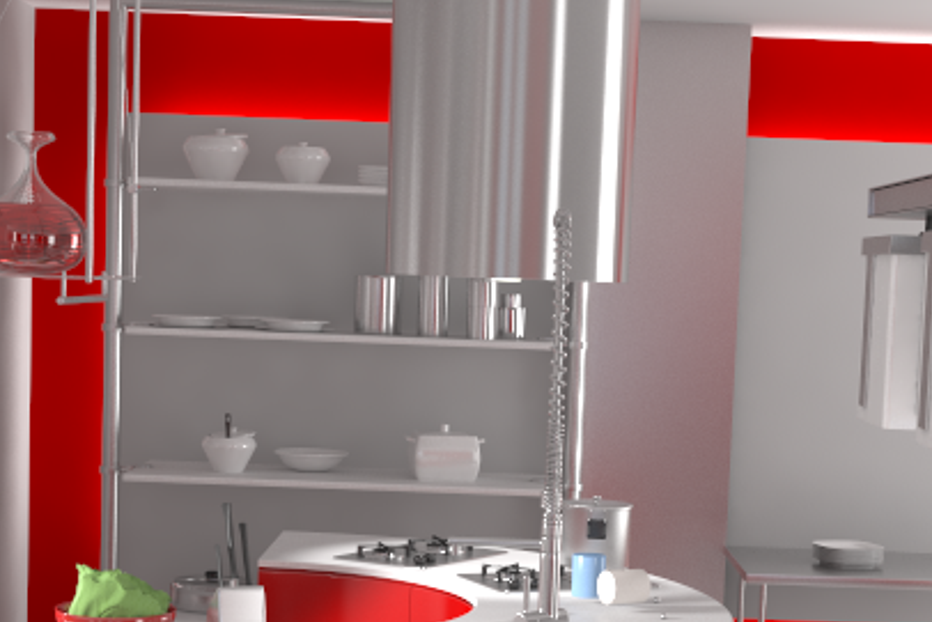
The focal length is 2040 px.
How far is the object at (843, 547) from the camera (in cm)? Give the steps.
Opposite edges: (813, 546), (882, 550)
True size ≈ 24.8 cm
Size in pixels = sqrt((882 - 813)^2 + (550 - 546)^2) = 69 px
Depth = focal length * true size / size in pixels = 2040 * 24.8 / 69 = 733.2 cm
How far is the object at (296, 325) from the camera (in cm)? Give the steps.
Opposite edges: (255, 323), (327, 327)
True size ≈ 25.3 cm
Size in pixels = sqrt((327 - 255)^2 + (327 - 323)^2) = 72 px
Depth = focal length * true size / size in pixels = 2040 * 25.3 / 72 = 716.8 cm
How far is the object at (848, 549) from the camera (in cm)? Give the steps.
Opposite edges: (813, 549), (884, 551)
True size ≈ 25.3 cm
Size in pixels = sqrt((884 - 813)^2 + (551 - 549)^2) = 71 px
Depth = focal length * true size / size in pixels = 2040 * 25.3 / 71 = 726.9 cm
